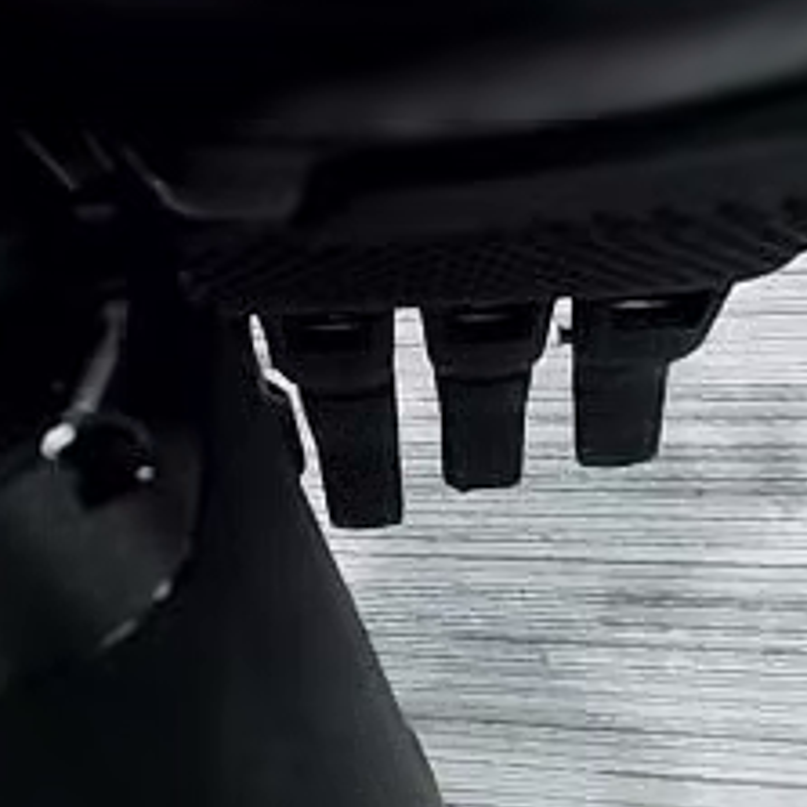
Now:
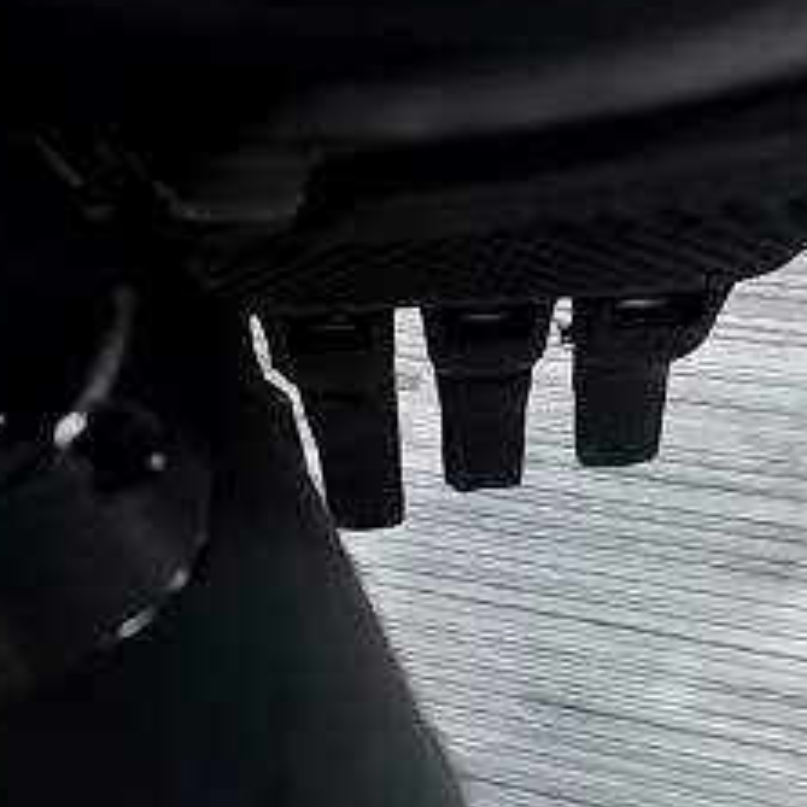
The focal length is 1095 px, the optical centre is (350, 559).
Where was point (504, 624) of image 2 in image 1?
[424, 573]
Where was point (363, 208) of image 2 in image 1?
on the gripper
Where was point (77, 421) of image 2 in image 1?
on the gripper
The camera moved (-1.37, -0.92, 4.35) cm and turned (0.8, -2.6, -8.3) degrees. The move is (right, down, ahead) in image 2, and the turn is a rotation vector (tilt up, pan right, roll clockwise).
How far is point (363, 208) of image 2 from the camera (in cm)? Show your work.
Match in image 1: it moves with the camera, so can't triangulate
Depth: about 5.7 cm
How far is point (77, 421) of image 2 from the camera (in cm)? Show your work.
Match in image 1: it moves with the camera, so can't triangulate
Depth: about 5.5 cm
